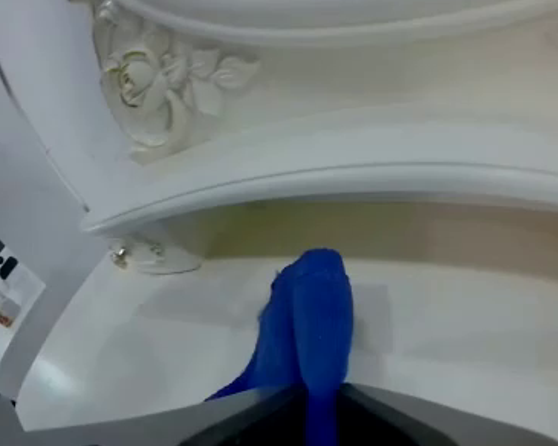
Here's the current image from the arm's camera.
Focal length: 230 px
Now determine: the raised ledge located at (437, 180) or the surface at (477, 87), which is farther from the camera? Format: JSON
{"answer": "surface at (477, 87)"}
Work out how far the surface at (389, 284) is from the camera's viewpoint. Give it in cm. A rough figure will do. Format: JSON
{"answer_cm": 14}
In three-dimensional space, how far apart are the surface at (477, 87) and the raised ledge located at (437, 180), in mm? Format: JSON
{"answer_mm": 128}
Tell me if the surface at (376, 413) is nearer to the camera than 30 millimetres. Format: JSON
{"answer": false}
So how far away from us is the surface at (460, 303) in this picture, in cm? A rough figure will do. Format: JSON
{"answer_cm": 11}
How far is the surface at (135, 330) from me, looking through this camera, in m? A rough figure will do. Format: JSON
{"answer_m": 0.21}
